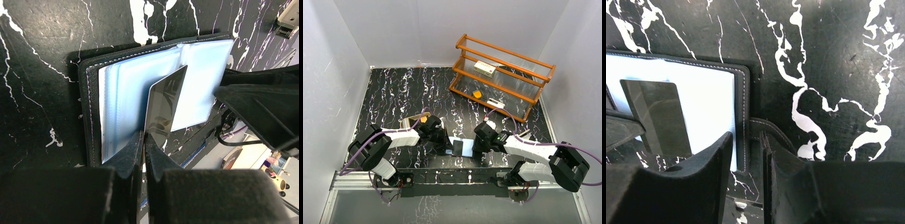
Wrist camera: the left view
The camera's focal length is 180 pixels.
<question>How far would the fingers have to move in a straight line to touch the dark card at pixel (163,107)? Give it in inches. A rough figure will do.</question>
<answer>1 in from the fingertips.</answer>
